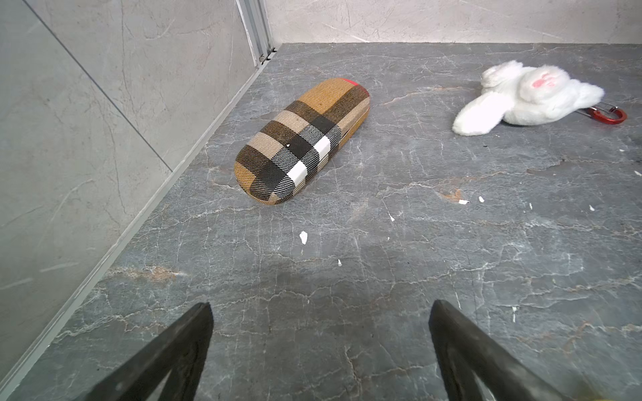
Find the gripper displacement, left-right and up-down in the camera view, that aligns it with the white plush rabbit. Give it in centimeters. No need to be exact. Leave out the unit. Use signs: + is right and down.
[18, -7]
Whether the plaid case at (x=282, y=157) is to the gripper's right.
nope
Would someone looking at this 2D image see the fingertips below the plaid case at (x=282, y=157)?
yep
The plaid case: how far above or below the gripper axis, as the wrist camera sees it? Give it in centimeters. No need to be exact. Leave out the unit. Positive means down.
-3
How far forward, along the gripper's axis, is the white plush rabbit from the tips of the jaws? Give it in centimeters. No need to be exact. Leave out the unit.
14
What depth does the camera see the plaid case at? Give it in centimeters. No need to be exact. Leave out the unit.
18
